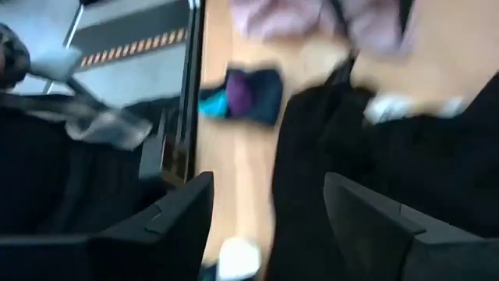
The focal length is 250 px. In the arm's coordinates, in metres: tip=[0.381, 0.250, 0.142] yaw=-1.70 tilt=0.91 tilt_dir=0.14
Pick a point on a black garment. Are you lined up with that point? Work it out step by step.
Black garment: at (422, 158)
Going straight down, the gripper lands at: (310, 228)
Gap right in the image ≈ 0.087 m
Gap up in the image ≈ 0.038 m
Image right, in the arm's axes = (cos(yaw), sin(yaw)) = (cos(-1.70), sin(-1.70)) = (-0.129, -0.992)
Image up, in the arm's axes = (-sin(yaw), cos(yaw)) = (0.992, -0.129)
Move = gap right × image right + gap up × image up = 0.087 × (-0.129, -0.992) + 0.038 × (0.992, -0.129) = (0.026, -0.091) m
Goal = tip + move = (0.381, 0.250) + (0.026, -0.091) = (0.407, 0.159) m
Length of the move = √(0.026² + (-0.091)²) = 0.095 m
Lined up (within 0.02 m)? 0.095 ≥ 0.02, so no
